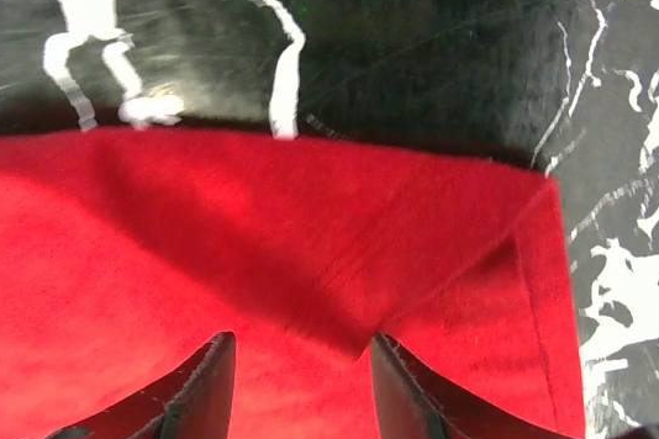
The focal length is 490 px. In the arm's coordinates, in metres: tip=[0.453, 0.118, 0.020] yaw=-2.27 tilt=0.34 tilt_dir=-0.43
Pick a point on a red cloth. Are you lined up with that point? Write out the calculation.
Red cloth: at (78, 259)
Going straight down, the gripper lands at: (303, 336)
Gap right in the picture ≈ -0.069 m
Gap up in the picture ≈ 0.024 m
Picture right, in the arm's axes = (cos(yaw), sin(yaw)) = (cos(-2.27), sin(-2.27)) = (-0.644, -0.765)
Picture up, in the arm's axes = (-sin(yaw), cos(yaw)) = (0.765, -0.644)
Move = gap right · picture right + gap up · picture up = -0.069 · (-0.644, -0.765) + 0.024 · (0.765, -0.644) = (0.063, 0.037) m
New position = tip + move = (0.453, 0.118) + (0.063, 0.037) = (0.516, 0.155) m
Length of the move = √(0.063² + 0.037²) = 0.073 m
Lined up (within 0.02 m)? 0.073 ≥ 0.02, so no
